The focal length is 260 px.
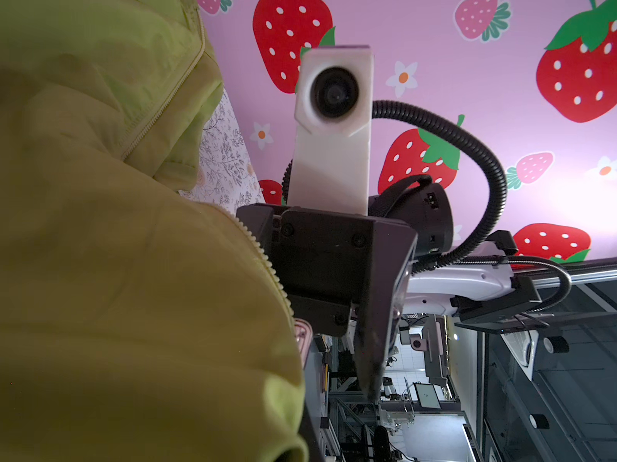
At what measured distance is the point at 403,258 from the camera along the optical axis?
0.117 metres

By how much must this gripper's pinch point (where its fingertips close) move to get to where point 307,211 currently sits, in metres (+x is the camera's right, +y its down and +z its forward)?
(0.009, -0.064, 0.044)

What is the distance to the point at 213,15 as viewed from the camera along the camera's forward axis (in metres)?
0.550

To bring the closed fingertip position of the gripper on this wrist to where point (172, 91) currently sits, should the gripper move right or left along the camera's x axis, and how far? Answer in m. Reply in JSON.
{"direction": "left", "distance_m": 0.132}

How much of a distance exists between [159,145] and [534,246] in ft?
2.755

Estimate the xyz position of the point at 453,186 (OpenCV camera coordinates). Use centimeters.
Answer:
(33.6, -9.6, 65.0)

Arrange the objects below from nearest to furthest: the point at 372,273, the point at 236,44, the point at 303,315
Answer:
the point at 372,273, the point at 303,315, the point at 236,44

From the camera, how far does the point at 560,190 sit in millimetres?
631

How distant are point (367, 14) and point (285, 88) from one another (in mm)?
199

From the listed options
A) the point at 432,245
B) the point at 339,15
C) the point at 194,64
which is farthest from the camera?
the point at 339,15

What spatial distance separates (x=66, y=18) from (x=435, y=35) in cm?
57.7

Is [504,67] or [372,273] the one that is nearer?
[372,273]

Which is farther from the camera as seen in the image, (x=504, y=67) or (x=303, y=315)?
(x=504, y=67)

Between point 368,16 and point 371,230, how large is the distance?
56.6cm

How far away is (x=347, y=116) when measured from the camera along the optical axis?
126mm

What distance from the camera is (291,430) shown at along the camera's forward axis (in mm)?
65

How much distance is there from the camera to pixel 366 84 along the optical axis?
0.122 m

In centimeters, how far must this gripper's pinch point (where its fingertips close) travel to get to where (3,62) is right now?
26.1

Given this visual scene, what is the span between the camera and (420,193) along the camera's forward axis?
0.808 feet

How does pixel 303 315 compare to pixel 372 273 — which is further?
pixel 303 315

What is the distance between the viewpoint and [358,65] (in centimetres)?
12.1

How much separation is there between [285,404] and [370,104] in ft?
0.385

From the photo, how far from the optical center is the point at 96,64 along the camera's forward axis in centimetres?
20.2

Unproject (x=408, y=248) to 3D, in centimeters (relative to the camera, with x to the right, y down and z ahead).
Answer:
(4.3, 0.8, 11.9)

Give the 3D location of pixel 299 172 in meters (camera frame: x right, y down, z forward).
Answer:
(-0.006, -0.028, 0.139)

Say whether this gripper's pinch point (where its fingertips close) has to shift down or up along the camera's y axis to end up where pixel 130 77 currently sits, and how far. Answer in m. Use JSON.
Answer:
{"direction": "up", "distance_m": 0.184}

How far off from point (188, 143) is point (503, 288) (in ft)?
1.457
